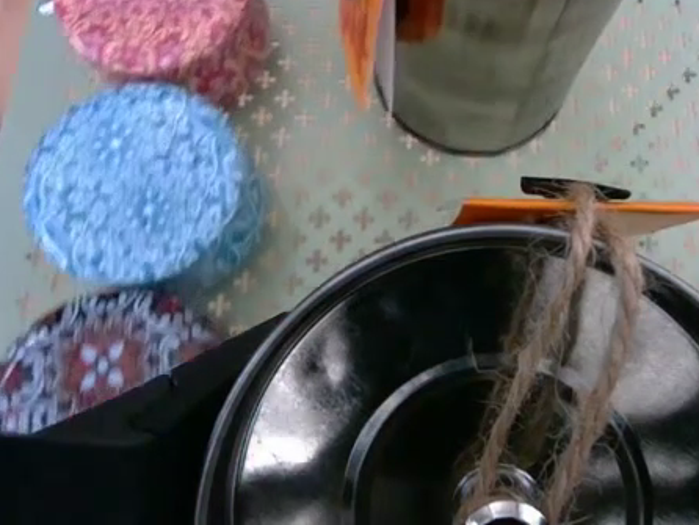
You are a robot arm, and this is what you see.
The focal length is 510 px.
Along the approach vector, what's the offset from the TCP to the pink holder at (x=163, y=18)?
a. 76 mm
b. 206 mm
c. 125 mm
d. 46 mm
a
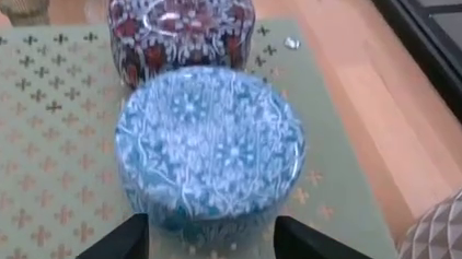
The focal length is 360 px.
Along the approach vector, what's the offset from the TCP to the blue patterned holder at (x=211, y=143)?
12 mm
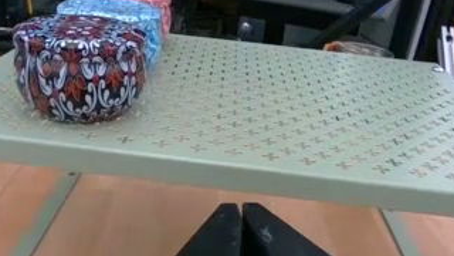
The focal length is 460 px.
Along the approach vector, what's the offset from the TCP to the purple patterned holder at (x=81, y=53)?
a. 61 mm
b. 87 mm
b
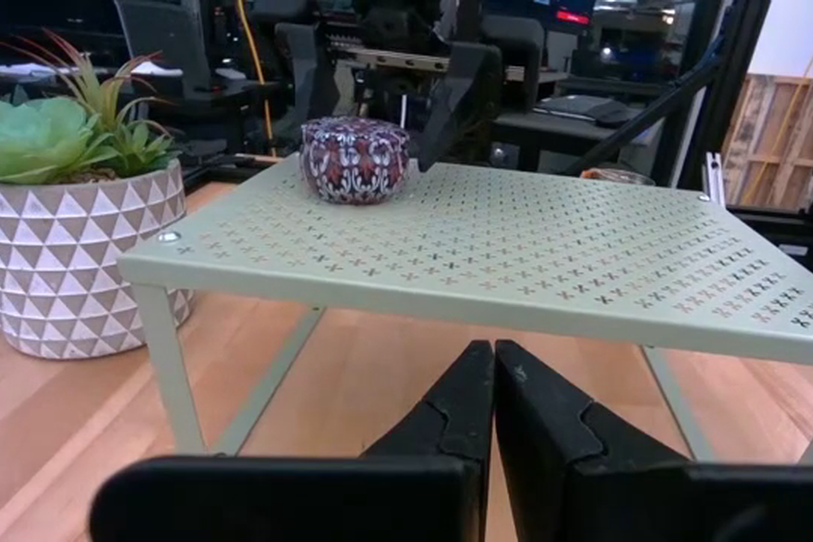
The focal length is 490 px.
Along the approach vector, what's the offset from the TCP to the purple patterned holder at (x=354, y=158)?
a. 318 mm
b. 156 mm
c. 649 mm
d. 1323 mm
b
